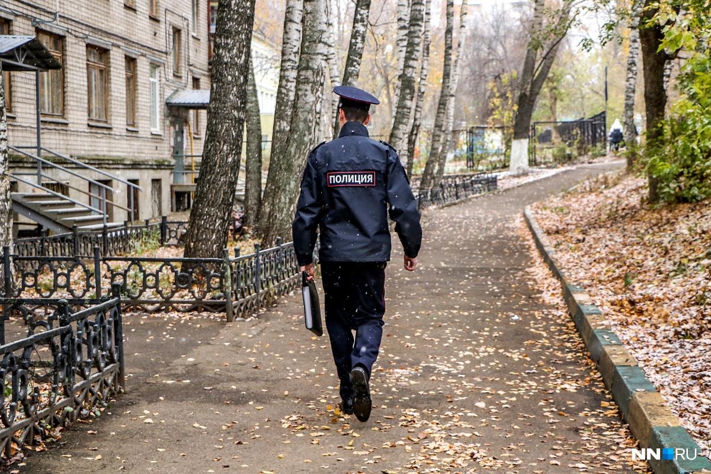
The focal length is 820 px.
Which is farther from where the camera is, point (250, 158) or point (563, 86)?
point (563, 86)

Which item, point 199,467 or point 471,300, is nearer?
point 199,467

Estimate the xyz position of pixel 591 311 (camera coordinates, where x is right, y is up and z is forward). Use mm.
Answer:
(2464, -778, 8555)

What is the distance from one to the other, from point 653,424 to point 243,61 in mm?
7800

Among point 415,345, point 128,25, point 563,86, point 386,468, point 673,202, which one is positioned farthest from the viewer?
point 563,86

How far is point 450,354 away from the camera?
25.2 feet

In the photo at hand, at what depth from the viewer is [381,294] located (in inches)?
226

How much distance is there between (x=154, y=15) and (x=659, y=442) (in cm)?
2560

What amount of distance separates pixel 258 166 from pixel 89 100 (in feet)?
21.9

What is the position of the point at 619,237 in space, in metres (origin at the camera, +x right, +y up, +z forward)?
(4.66, -0.01, 14.43)

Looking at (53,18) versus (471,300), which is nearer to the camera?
(471,300)

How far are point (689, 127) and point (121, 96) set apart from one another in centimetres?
1897

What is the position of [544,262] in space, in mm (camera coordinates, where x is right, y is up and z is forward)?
(3398, -452, 14680)

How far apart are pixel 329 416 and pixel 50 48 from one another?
18.0 m

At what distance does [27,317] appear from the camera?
6.34 meters

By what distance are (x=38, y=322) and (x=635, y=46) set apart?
2551 centimetres

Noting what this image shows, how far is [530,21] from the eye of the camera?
4466 cm

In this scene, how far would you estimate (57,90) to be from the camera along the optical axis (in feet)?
69.6

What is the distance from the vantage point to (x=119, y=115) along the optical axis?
24.4 meters

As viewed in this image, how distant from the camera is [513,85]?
49.0 metres

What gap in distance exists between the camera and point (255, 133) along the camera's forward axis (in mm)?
19672

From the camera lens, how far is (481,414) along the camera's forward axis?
18.7 feet

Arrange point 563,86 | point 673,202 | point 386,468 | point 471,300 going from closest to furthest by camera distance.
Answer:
point 386,468 → point 471,300 → point 673,202 → point 563,86
